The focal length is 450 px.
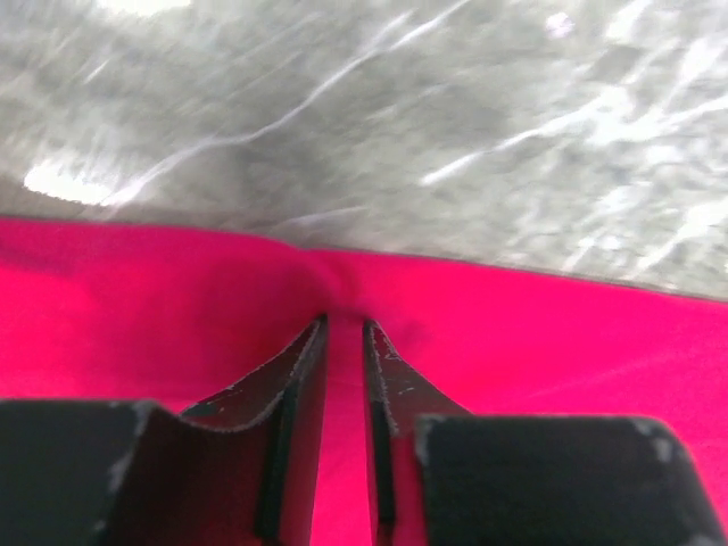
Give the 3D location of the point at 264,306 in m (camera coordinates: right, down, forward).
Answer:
(-0.031, 0.010, 0.140)

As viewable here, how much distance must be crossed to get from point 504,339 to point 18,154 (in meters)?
0.173

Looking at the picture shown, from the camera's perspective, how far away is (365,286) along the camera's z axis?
0.497ft

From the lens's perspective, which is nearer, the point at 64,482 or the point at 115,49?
the point at 64,482

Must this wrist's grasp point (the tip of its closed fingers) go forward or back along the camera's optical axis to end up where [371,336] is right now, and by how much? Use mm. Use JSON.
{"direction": "back", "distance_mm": 25}

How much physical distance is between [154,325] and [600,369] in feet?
0.654

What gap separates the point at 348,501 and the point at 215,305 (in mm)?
114

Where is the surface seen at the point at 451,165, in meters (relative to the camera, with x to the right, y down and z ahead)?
(0.030, -0.037, 0.151)

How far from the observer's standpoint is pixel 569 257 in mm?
188

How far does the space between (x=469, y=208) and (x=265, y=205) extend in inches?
2.86

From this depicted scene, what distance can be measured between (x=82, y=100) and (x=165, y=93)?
19 millimetres

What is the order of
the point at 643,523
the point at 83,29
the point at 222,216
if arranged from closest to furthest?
the point at 643,523, the point at 83,29, the point at 222,216

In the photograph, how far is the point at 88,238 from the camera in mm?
118

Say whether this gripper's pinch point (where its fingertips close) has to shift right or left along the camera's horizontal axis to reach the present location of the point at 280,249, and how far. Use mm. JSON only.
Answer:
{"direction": "left", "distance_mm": 19}

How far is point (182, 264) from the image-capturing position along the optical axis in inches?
4.97

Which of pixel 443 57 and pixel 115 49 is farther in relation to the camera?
pixel 443 57

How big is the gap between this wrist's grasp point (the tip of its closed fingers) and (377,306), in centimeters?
1.5

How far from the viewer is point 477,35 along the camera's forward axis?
0.136 meters

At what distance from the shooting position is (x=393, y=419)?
72mm

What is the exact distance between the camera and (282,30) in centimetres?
11.7

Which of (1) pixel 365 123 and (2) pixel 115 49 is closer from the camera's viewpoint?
(2) pixel 115 49

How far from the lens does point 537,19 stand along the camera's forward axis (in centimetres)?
14.0

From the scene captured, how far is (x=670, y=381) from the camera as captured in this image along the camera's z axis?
0.780 ft

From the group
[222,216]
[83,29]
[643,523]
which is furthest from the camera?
[222,216]

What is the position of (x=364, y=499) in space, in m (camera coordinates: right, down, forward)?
(0.001, 0.099, 0.196)

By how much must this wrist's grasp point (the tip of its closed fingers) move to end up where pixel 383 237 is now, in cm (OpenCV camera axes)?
(1.3, -3.1, 0.4)

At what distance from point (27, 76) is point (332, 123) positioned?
0.075 m
